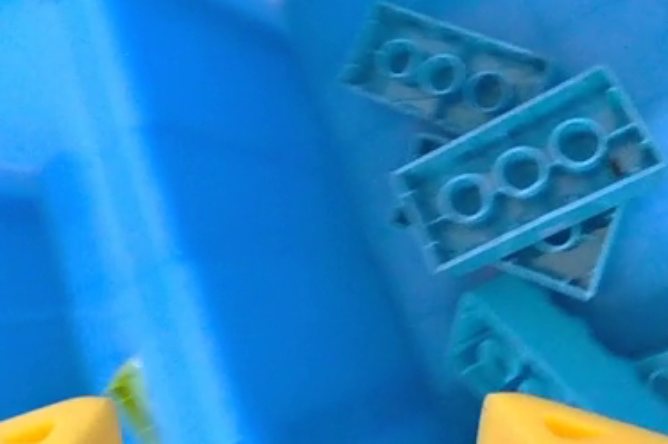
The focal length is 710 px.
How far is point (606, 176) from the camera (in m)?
0.18
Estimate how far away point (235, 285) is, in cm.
17.0
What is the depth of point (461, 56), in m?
0.23
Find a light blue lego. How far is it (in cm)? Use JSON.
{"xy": [566, 156], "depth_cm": 18.5}
